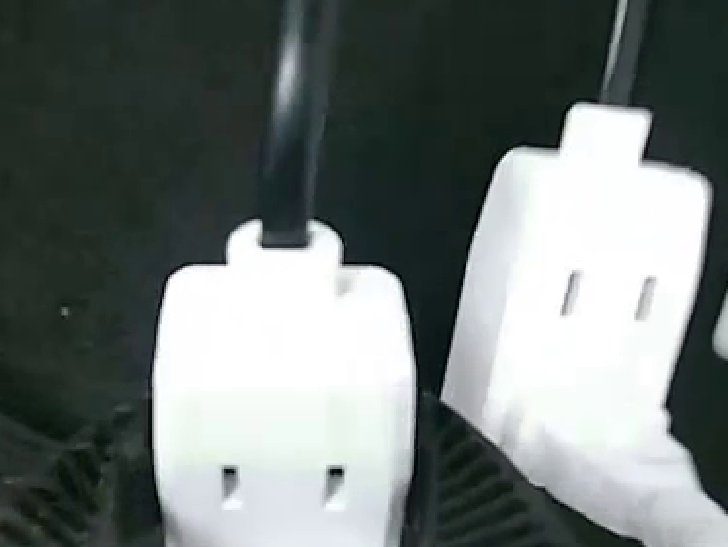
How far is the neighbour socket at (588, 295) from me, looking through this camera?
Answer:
5.3 inches
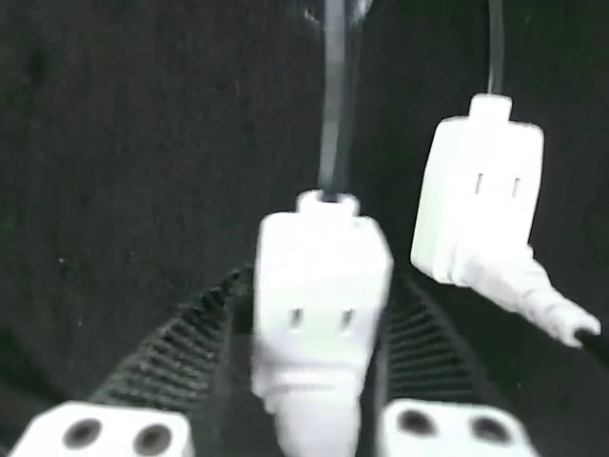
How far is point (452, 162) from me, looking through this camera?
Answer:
5.1 inches
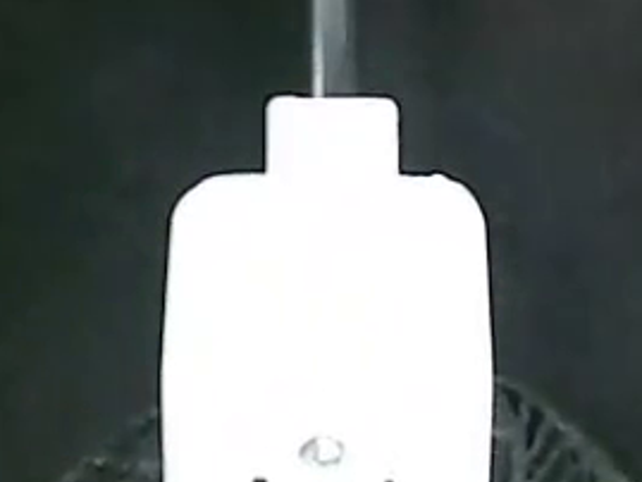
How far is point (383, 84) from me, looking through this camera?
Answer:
5.1 inches
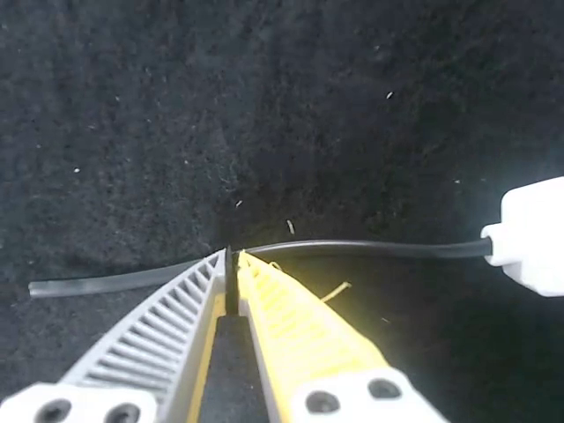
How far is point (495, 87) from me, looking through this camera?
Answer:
4.3 inches
